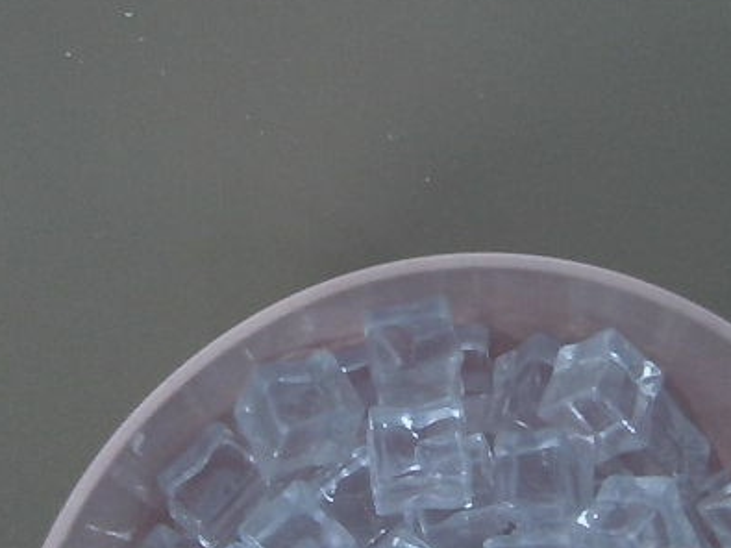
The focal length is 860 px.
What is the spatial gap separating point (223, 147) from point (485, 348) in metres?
0.128

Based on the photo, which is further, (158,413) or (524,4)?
(524,4)

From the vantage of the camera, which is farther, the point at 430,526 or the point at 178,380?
the point at 430,526

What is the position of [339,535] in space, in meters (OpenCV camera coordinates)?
(-0.006, 0.065, 0.218)

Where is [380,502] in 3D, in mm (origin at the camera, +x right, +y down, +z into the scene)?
(4, 57, 220)

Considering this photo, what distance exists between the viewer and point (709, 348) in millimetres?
201

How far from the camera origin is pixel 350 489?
221mm

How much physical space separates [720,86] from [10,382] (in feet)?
0.867

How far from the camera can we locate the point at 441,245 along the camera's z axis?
295mm

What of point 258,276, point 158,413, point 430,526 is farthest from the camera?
point 258,276

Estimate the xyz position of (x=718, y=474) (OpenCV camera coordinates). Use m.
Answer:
(0.091, 0.052, 0.221)

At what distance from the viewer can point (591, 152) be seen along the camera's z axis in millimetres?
298

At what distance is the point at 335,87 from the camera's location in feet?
0.990

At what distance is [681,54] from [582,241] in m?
0.078

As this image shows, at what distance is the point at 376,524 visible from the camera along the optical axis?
22.0 centimetres

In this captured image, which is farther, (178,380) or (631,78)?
(631,78)

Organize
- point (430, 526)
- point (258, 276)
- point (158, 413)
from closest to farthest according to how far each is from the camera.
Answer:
1. point (158, 413)
2. point (430, 526)
3. point (258, 276)

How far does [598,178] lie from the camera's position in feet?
0.977

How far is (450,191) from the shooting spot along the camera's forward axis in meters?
0.297

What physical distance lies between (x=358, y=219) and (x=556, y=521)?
0.401ft

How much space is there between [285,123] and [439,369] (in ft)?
0.395

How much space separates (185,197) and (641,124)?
0.161 m

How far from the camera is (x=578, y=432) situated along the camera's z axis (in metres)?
0.222
